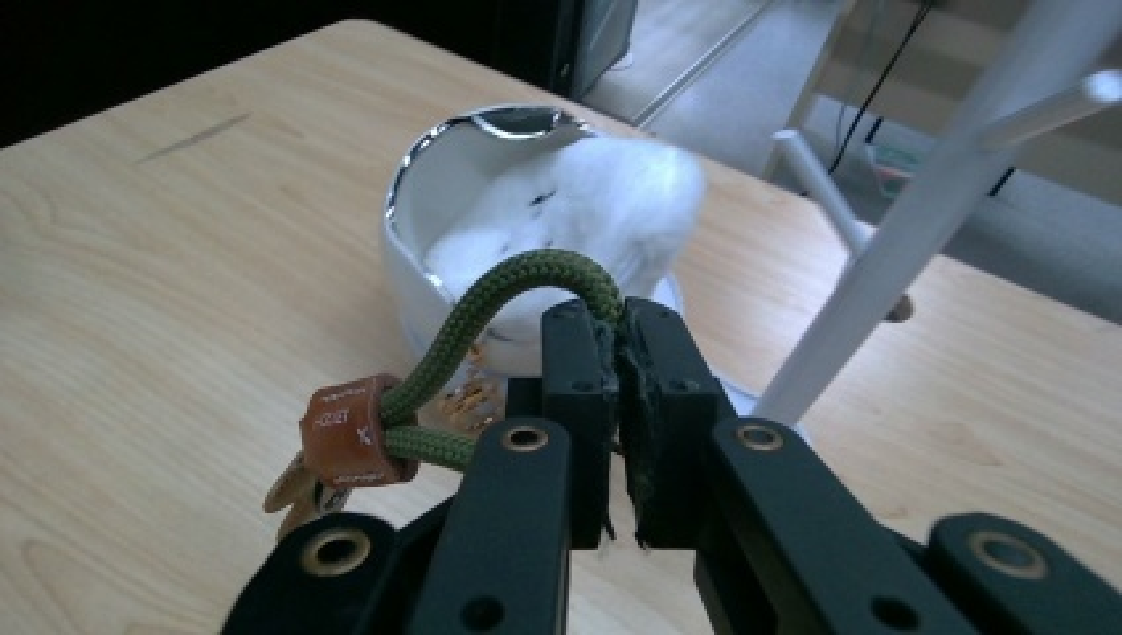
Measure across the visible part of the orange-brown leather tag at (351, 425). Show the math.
Real size ~ 2.4 cm
Endpoints: (343, 384), (365, 485)
Size in the image = sqrt((365 - 343)**2 + (485 - 384)**2) = 103 px
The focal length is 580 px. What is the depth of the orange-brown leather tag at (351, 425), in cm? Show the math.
Depth = focal length * real size / size in the image = 580 * 2.4 / 103 = 13.5 cm
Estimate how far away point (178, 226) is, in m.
0.355
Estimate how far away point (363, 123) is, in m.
0.459
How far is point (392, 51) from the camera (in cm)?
54.8
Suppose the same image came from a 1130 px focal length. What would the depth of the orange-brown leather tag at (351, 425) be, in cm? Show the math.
Depth = focal length * real size / size in the image = 1130 * 2.4 / 103 = 26.3 cm
